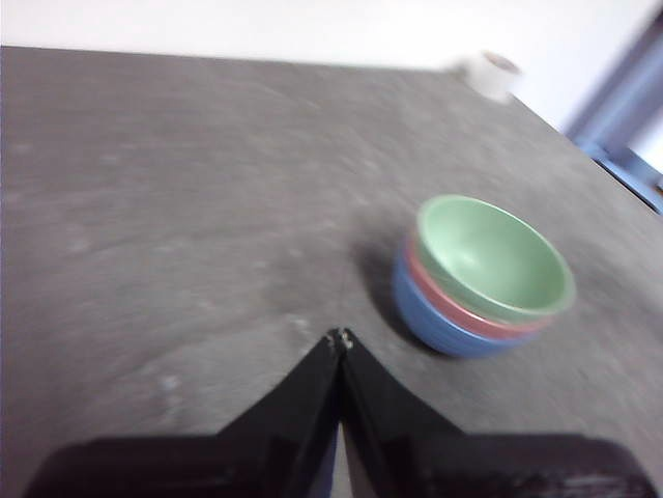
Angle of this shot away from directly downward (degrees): 48
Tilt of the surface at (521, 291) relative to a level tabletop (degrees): 72
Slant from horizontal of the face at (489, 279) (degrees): 60
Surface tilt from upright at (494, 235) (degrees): 9
